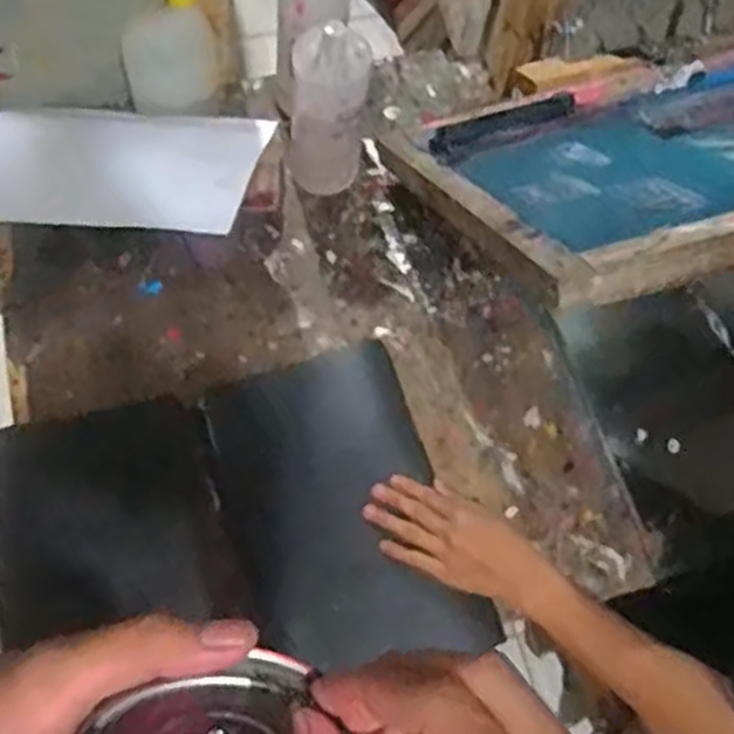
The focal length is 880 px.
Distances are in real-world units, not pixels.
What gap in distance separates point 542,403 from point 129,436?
1.459 feet

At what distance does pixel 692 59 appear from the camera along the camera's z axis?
108.3cm

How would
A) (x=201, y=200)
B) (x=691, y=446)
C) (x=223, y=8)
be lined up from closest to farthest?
(x=201, y=200) → (x=223, y=8) → (x=691, y=446)

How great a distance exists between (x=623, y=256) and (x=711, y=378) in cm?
78.8

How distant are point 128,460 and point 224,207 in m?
0.282

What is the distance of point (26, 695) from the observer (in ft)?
0.842

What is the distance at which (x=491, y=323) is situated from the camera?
3.352ft

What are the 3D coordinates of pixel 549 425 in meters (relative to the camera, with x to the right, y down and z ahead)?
(0.195, 0.062, 0.971)

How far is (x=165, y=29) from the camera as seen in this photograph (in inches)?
39.43

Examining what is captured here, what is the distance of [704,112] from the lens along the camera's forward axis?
1.023 meters

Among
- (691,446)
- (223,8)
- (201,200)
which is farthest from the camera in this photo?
(691,446)

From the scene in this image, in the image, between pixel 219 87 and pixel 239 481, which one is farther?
pixel 219 87

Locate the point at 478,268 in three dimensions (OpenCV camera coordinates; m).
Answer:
(0.130, -0.117, 1.047)

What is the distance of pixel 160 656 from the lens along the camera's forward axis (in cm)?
26.1

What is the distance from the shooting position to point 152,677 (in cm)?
26.3

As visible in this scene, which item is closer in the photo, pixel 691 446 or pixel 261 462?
pixel 261 462

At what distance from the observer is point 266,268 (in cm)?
102.0

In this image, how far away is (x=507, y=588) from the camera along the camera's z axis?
2.762 ft

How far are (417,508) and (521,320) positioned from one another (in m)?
0.269

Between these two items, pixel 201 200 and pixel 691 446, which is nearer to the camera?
pixel 201 200

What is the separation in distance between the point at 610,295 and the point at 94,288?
58.8 centimetres

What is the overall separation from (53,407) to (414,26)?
1329mm

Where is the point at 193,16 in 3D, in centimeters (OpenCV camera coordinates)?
(-20.0, -40.6, 99.3)
